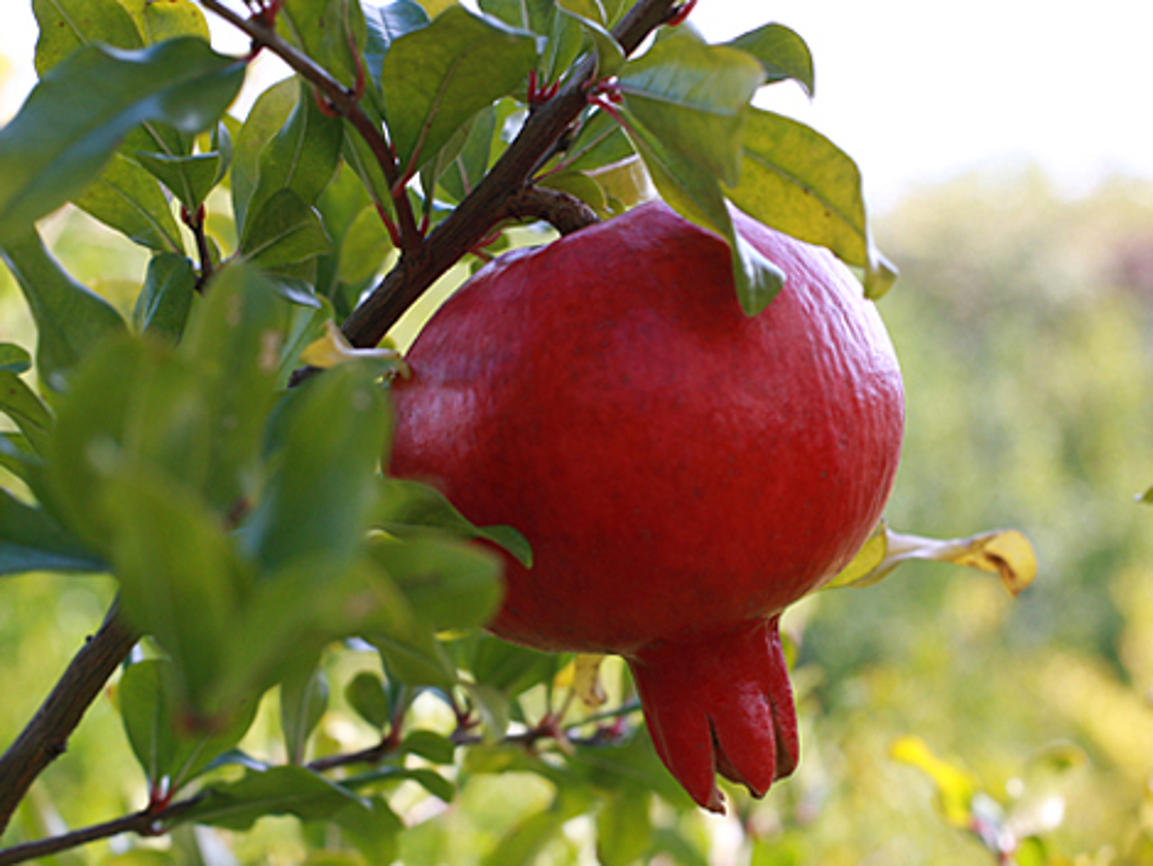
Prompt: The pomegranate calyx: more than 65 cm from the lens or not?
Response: no

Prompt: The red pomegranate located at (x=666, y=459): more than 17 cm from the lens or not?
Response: yes

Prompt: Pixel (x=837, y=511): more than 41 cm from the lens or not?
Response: no

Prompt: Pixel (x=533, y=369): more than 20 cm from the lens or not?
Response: yes

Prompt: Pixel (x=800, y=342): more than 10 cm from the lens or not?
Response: yes

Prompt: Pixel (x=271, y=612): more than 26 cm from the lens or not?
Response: no

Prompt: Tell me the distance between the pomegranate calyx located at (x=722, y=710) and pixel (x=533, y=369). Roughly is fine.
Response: 8 cm

